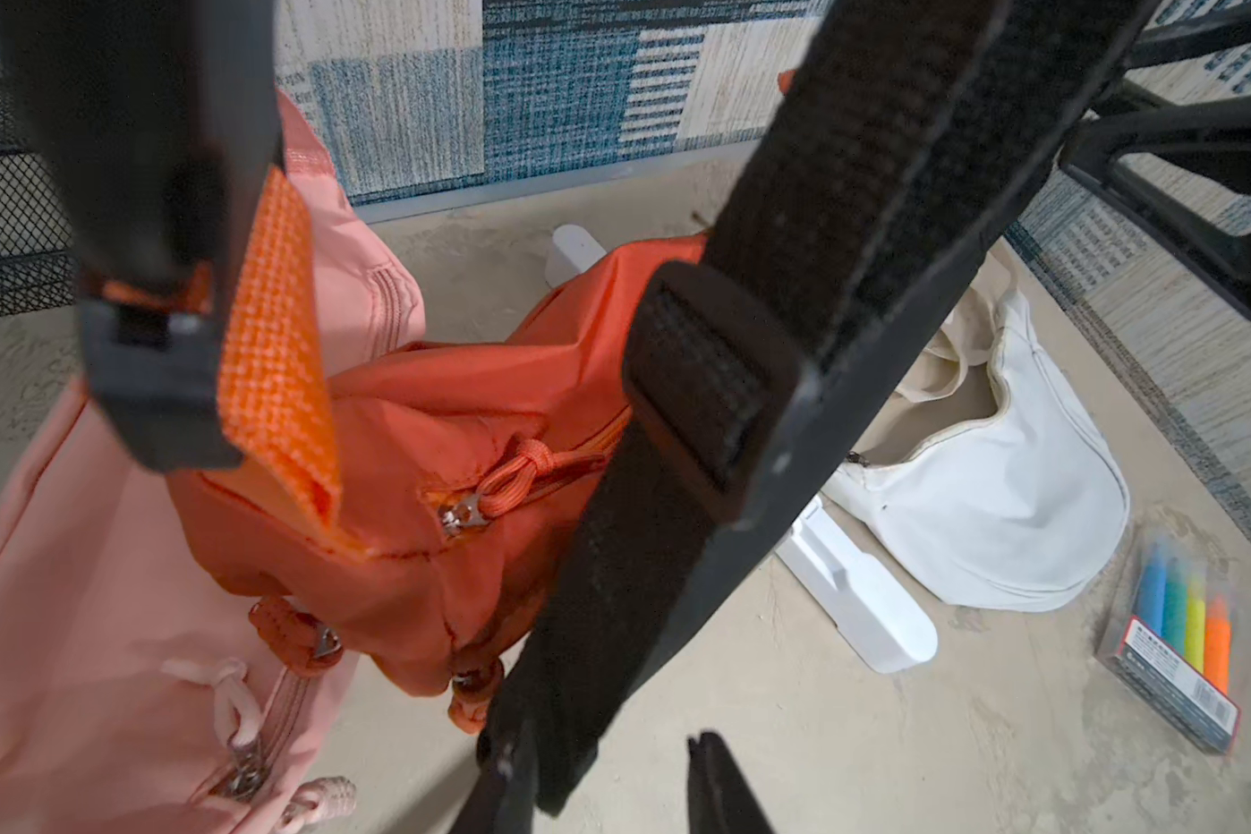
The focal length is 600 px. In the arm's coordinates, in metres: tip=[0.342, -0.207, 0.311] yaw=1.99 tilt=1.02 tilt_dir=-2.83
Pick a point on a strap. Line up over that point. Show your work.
Strap: at (719, 437)
Spot straight below the gripper: (521, 802)
Error right in the picture ≈ 0.001 m
Error up in the picture ≈ 0.027 m
Picture right, in the arm's axes = (cos(yaw), sin(yaw)) = (cos(1.99), sin(1.99)) = (-0.407, 0.913)
Picture up, in the arm's axes = (-sin(yaw), cos(yaw)) = (-0.913, -0.407)
Move = error right × picture right + error up × picture up = 0.001 × (-0.407, 0.913) + 0.027 × (-0.913, -0.407) = (-0.025, -0.010) m
Target = tip + move = (0.342, -0.207) + (-0.025, -0.010) = (0.317, -0.217) m
Distance to move = √((-0.025)² + (-0.010)²) = 0.027 m
Lined up before moving (within 0.02 m)? 0.027 ≥ 0.02, so no
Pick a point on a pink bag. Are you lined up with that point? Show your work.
Pink bag: at (93, 810)
Spot straight below the gripper: (521, 802)
Error right in the picture ≈ -0.126 m
Error up in the picture ≈ -0.006 m
Picture right, in the arm's axes = (cos(yaw), sin(yaw)) = (cos(1.99), sin(1.99)) = (-0.407, 0.913)
Picture up, in the arm's axes = (-sin(yaw), cos(yaw)) = (-0.913, -0.407)
Move = error right × picture right + error up × picture up = -0.126 × (-0.407, 0.913) + (-0.006) × (-0.913, -0.407) = (0.057, -0.113) m
Target = tip + move = (0.342, -0.207) + (0.057, -0.113) = (0.399, -0.320) m
Distance to move = √(0.057² + (-0.113)²) = 0.127 m
Lined up (within 0.02 m)? 0.127 ≥ 0.02, so no
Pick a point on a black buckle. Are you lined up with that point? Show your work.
Black buckle: at (719, 381)
Spot straight below the gripper: (521, 802)
Error right in the picture ≈ 0.000 m
Error up in the picture ≈ 0.032 m
Picture right, in the arm's axes = (cos(yaw), sin(yaw)) = (cos(1.99), sin(1.99)) = (-0.407, 0.913)
Picture up, in the arm's axes = (-sin(yaw), cos(yaw)) = (-0.913, -0.407)
Move = error right × picture right + error up × picture up = 0.000 × (-0.407, 0.913) + 0.032 × (-0.913, -0.407) = (-0.029, -0.013) m
Target = tip + move = (0.342, -0.207) + (-0.029, -0.013) = (0.313, -0.220) m
Distance to move = √((-0.029)² + (-0.013)²) = 0.032 m
Lined up (within 0.02 m)? 0.032 ≥ 0.02, so no
